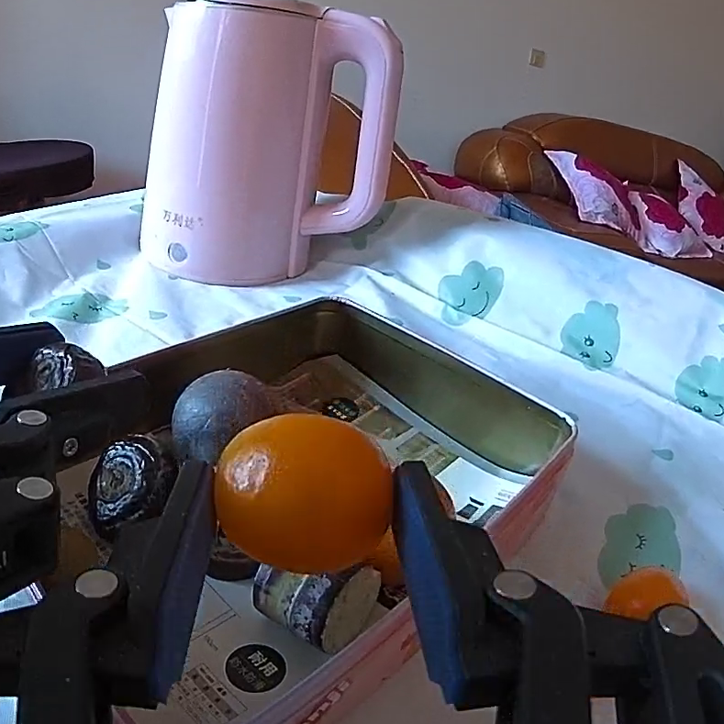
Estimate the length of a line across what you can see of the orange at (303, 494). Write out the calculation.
Real size ≈ 3.4 cm
Endpoints: (303, 413), (303, 573)
Size in the image = 573 - 413 = 160 px
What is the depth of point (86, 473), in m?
0.223
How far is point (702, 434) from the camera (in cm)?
28.1
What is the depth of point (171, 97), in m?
0.384
